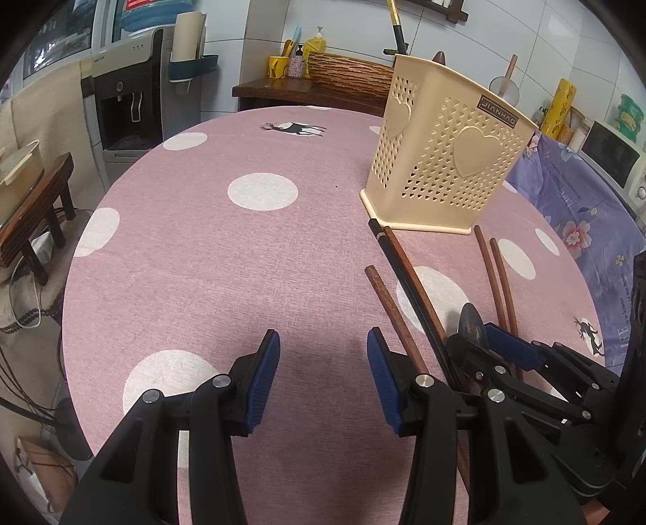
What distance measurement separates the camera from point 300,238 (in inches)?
7.74

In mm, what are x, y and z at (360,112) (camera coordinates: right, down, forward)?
(89, -385, 511)

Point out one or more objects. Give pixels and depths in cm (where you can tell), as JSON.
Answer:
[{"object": "wooden stool", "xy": [28, 210]}, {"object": "round worktop", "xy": [250, 258], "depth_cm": 17.5}, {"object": "water dispenser", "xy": [124, 101]}]

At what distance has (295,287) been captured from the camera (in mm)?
166

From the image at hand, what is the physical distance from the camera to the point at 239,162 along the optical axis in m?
0.263

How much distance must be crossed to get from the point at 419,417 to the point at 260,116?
49.1 centimetres

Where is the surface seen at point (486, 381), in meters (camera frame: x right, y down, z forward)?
(0.087, 0.059, 0.101)

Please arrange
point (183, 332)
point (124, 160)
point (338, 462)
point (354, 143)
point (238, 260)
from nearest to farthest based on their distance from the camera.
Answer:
point (338, 462), point (183, 332), point (238, 260), point (354, 143), point (124, 160)

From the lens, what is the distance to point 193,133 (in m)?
0.310

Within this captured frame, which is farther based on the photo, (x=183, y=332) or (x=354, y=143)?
(x=354, y=143)

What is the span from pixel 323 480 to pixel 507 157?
0.286m

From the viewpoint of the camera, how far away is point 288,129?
35.7 centimetres

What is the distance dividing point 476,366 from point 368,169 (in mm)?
265

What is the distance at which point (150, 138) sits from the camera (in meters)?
0.561

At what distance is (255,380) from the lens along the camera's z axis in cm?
8.0

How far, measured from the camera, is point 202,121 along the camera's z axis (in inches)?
30.07

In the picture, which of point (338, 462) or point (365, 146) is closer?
point (338, 462)

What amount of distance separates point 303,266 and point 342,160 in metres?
0.194
